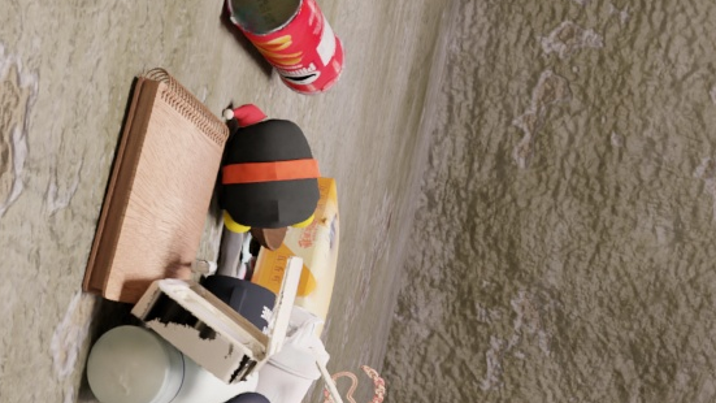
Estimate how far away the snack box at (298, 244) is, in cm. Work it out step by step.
Opposite edges: (325, 176), (299, 309)
Actual span ≈ 15.5 cm
Apparent span = √((325 - 299)² + (309 - 176)²) = 136 px
Focal length ≈ 1190 px
Depth = focal length × actual span / apparent span = 1190 × 15.5 / 136 = 135.6 cm
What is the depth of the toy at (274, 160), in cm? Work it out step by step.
Opposite edges: (253, 104), (253, 230)
Actual span ≈ 11.8 cm
Apparent span = 230 - 104 = 126 px
Depth = focal length × actual span / apparent span = 1190 × 11.8 / 126 = 111.4 cm
